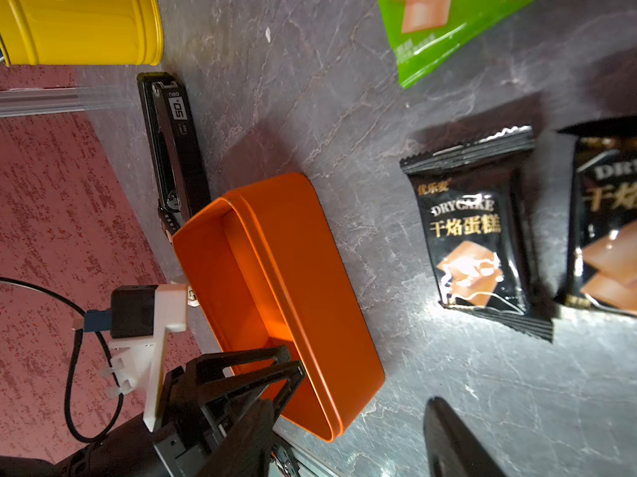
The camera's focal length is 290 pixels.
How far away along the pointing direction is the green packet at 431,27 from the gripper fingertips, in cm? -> 7 centimetres
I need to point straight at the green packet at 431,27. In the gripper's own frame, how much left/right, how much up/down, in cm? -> right by 3 centimetres, then up by 11 centimetres
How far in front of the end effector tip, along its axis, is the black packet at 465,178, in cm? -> 6 centimetres
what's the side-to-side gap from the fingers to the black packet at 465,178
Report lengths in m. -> right by 0.05 metres
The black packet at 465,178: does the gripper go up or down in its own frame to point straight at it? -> up
